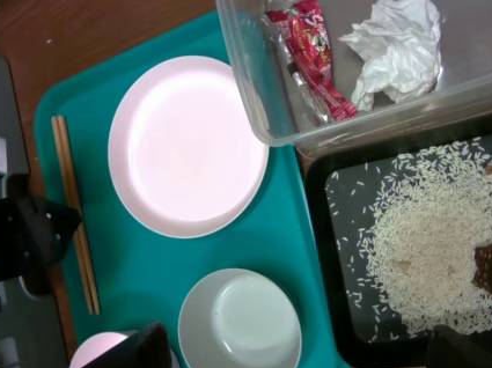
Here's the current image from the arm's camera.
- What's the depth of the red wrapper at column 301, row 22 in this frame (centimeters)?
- Roughly 34.9 centimeters.
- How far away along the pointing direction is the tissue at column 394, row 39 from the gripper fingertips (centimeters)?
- Roughly 25.6 centimeters.
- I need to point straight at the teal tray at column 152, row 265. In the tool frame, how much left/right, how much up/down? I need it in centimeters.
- Left: 16.2 centimeters and down: 16.2 centimeters.
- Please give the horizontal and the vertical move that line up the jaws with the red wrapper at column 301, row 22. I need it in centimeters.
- Right: 0.2 centimeters and up: 8.2 centimeters.
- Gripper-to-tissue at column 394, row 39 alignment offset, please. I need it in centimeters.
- Right: 7.6 centimeters and up: 6.8 centimeters.
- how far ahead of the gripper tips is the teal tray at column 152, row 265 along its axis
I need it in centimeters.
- Roughly 27.9 centimeters.
